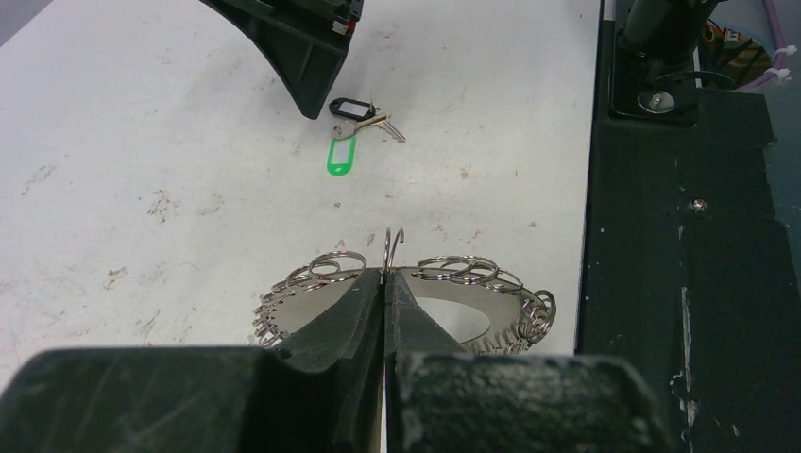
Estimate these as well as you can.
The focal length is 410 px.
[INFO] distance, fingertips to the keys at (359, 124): 26.4 cm
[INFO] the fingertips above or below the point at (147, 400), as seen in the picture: above
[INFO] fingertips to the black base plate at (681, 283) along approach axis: 7.0 cm
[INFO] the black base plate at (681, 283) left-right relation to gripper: right
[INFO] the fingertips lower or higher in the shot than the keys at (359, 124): lower
